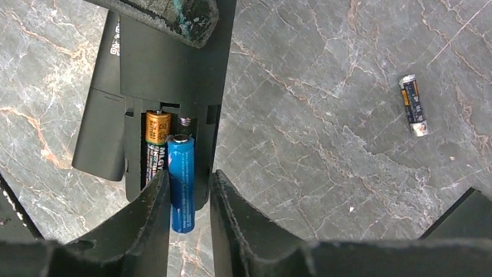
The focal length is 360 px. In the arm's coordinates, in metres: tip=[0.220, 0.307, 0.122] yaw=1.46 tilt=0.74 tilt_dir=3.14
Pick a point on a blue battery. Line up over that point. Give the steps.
Blue battery: pixel (182, 172)
Where the gripper would land: (190, 176)
Offset right in the image ≈ -0.003 m
Offset up in the image ≈ 0.005 m
Image right, in the arm's axes = (cos(yaw), sin(yaw)) = (cos(1.46), sin(1.46)) = (0.111, 0.994)
Image up, in the arm's axes = (-sin(yaw), cos(yaw)) = (-0.994, 0.111)
Move = offset right × image right + offset up × image up = -0.003 × (0.111, 0.994) + 0.005 × (-0.994, 0.111) = (-0.005, -0.002) m
Goal = tip + move = (0.220, 0.307) + (-0.005, -0.002) = (0.215, 0.305) m
Distance to move = √((-0.005)² + (-0.002)²) = 0.005 m
Already lined up (within 0.02 m)? 0.005 < 0.02, so yes
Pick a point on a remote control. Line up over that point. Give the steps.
Remote control: pixel (176, 70)
Where the gripper would land: (190, 176)
Offset right in the image ≈ -0.003 m
Offset up in the image ≈ 0.043 m
Image right, in the arm's axes = (cos(yaw), sin(yaw)) = (cos(1.46), sin(1.46)) = (0.111, 0.994)
Image up, in the arm's axes = (-sin(yaw), cos(yaw)) = (-0.994, 0.111)
Move = offset right × image right + offset up × image up = -0.003 × (0.111, 0.994) + 0.043 × (-0.994, 0.111) = (-0.043, 0.002) m
Goal = tip + move = (0.220, 0.307) + (-0.043, 0.002) = (0.177, 0.309) m
Distance to move = √((-0.043)² + 0.002²) = 0.043 m
Already lined up (within 0.02 m)? 0.043 ≥ 0.02, so no
